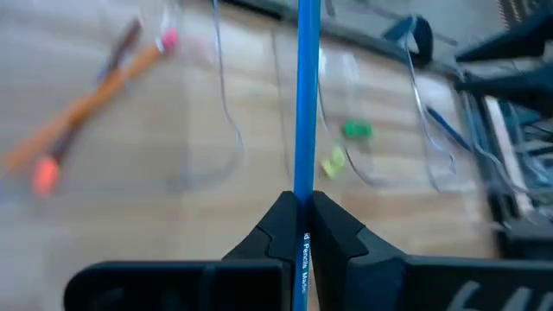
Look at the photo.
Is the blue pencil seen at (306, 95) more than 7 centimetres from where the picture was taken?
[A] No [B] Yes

B

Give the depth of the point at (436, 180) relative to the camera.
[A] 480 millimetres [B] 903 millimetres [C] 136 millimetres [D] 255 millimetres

A

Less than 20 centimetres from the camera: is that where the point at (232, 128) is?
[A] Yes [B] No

B

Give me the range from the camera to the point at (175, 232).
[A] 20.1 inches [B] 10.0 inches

B

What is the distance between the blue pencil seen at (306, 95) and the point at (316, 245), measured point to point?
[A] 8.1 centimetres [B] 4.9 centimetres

B

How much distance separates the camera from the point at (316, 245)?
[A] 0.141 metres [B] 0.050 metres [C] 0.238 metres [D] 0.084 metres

D

